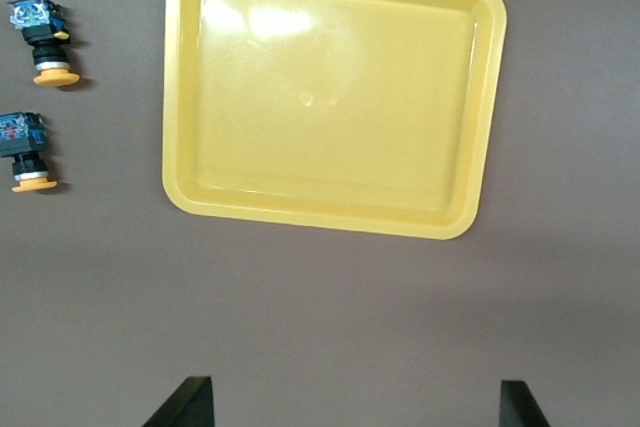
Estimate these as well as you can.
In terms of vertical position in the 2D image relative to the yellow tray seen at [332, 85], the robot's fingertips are further down.
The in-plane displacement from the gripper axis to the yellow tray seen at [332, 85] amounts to 5.0 cm left and 15.3 cm up.
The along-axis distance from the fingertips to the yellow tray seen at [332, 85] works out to 37.6 cm.
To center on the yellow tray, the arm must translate left.
